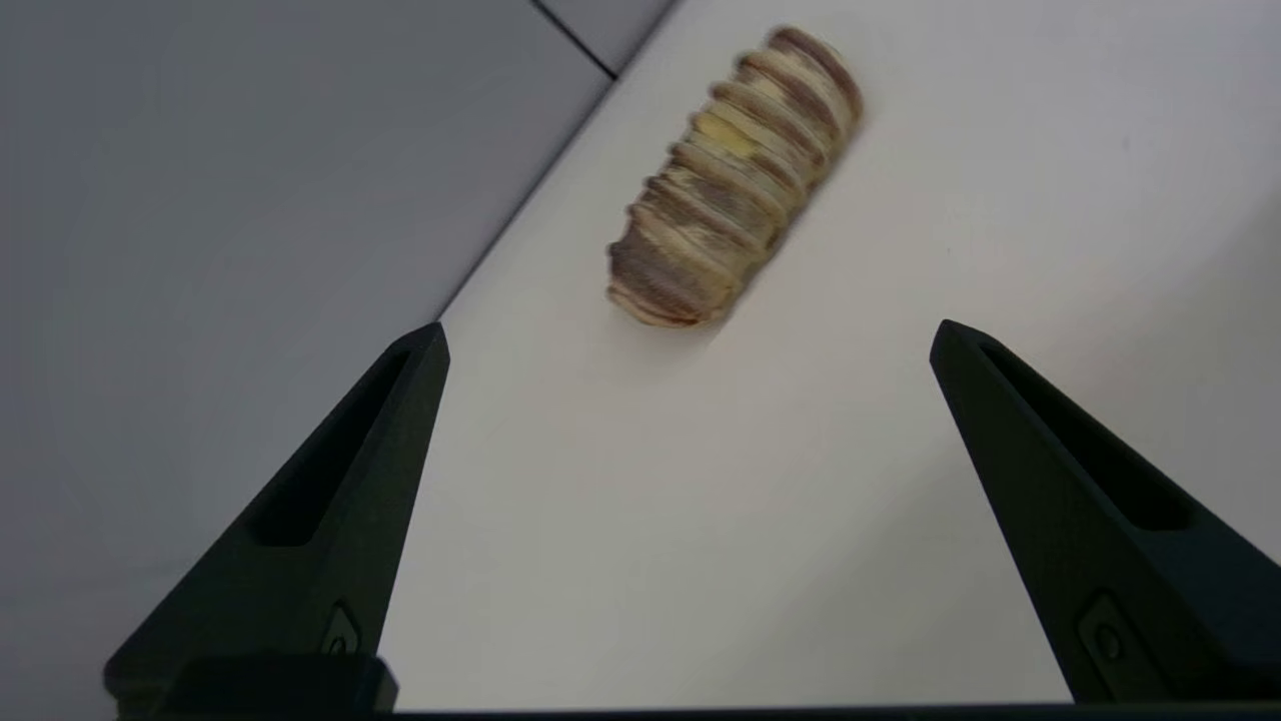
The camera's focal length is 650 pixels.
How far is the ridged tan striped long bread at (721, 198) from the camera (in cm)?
28.4
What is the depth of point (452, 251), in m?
0.377
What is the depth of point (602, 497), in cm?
35.1
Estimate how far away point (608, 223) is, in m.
0.359
